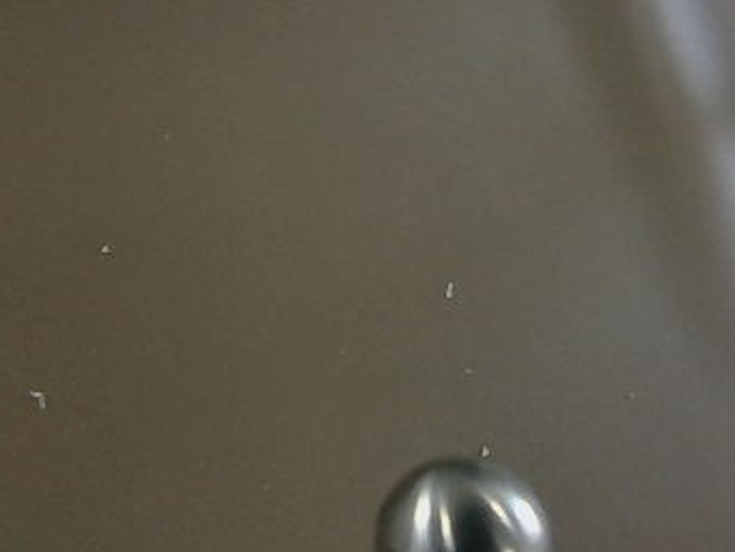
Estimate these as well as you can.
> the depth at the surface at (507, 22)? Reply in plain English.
Estimated at 460 mm.
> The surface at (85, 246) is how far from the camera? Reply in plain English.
Estimated at 374 mm.
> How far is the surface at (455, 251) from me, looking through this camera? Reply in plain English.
I'd estimate 419 mm.
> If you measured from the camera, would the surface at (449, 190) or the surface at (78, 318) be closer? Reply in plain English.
Looks like the surface at (78, 318).
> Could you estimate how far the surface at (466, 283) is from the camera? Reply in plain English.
416 mm, roughly.
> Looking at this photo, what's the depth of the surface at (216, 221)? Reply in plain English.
It's 391 mm away.
